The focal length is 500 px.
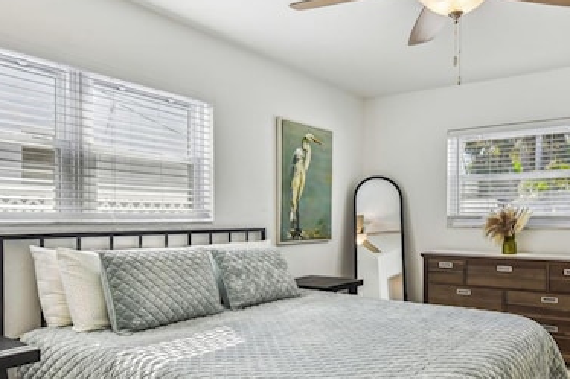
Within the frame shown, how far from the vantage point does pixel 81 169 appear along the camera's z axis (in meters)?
2.78

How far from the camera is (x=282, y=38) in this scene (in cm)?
356

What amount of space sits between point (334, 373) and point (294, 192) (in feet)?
8.66

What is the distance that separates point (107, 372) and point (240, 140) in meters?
2.15

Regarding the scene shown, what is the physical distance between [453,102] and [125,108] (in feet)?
10.0

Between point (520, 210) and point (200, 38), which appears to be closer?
point (200, 38)

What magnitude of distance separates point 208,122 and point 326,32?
39.6 inches

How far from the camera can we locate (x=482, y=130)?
14.8 ft

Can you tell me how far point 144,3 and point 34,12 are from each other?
2.12ft

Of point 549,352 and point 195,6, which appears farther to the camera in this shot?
point 195,6

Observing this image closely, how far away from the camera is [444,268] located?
415 cm

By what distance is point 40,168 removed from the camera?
2.61 metres

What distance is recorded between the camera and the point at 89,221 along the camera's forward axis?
2781 millimetres

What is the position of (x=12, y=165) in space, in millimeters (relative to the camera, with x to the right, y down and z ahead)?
(-1305, -112, 2509)

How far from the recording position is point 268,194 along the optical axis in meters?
3.97

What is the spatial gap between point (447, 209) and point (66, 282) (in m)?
3.44

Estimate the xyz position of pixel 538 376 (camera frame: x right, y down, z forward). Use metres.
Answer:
(1.11, 0.82, 2.08)

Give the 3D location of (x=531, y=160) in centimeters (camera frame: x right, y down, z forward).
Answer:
(214, -25, 425)

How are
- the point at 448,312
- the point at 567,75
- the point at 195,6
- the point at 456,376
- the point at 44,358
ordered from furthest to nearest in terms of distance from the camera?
the point at 567,75 → the point at 195,6 → the point at 448,312 → the point at 44,358 → the point at 456,376

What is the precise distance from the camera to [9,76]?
251 cm

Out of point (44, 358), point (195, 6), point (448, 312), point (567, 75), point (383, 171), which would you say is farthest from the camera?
point (383, 171)

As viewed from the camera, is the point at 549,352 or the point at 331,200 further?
the point at 331,200

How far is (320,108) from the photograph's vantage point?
15.1ft
